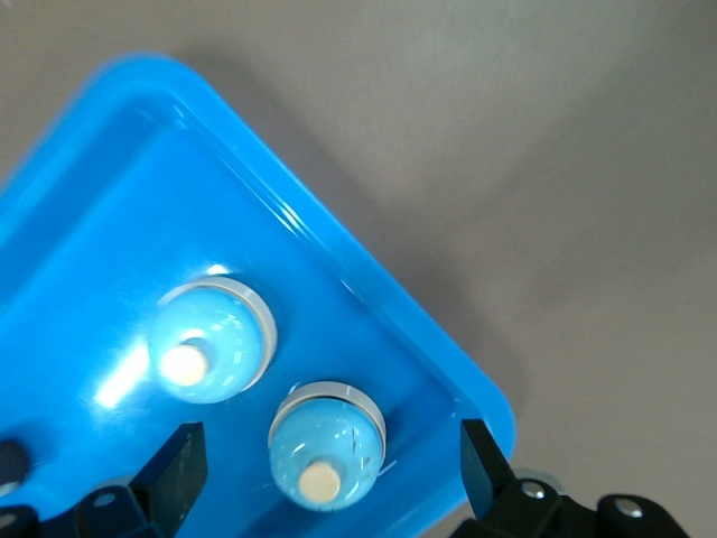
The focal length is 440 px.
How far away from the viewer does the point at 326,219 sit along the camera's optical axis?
201mm

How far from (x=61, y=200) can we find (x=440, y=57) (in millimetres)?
199

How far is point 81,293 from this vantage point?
0.818 ft

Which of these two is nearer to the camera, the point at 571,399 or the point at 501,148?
the point at 501,148

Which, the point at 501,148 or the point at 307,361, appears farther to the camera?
the point at 307,361

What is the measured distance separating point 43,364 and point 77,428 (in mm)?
46

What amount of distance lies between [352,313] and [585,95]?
16.5 centimetres

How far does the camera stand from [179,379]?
8.59 inches

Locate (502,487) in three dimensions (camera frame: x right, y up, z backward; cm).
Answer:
(3.7, -5.6, -11.1)

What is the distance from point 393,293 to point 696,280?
16.7cm

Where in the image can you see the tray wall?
(369,302)

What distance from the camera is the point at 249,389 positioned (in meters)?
0.26

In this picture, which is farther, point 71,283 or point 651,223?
point 71,283

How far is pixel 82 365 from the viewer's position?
10.22 inches

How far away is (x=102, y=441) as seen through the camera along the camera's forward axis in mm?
271

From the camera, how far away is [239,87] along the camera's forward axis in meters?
0.22

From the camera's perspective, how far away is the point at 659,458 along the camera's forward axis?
0.25 m

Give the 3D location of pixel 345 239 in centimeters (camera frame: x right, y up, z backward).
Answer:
(-0.7, 1.5, -20.3)
